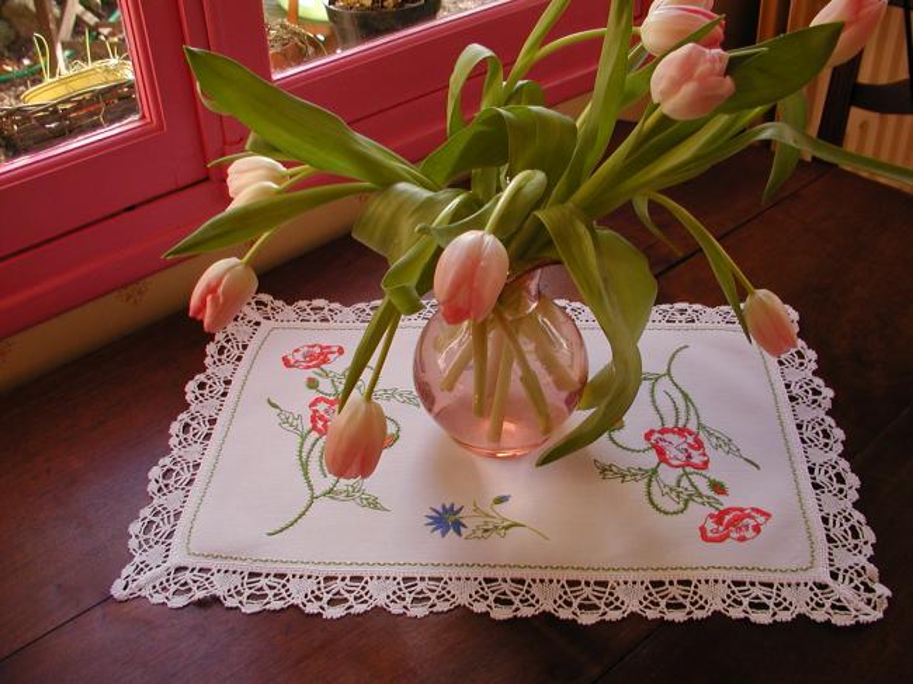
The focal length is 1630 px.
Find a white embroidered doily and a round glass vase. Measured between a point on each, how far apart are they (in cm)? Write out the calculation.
White embroidered doily: at (510, 525), depth ≈ 112.2 cm
Round glass vase: at (503, 372), depth ≈ 109.5 cm
Difference in the image plane ≈ 10.6 cm
Depth difference = 112.2 - 109.5 = 2.7 cm
Straight-line distance = sqrt(difference in the image plane^2 + depth difference^2) = sqrt(10.6^2 + 2.7^2) = 10.9 cm
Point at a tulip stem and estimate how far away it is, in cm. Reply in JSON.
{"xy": [526, 372], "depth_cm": 109.6}
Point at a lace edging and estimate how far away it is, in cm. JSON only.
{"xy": [504, 593], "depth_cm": 108.3}
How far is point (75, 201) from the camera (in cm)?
126.6
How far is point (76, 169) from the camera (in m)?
1.257
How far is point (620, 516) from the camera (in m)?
1.129
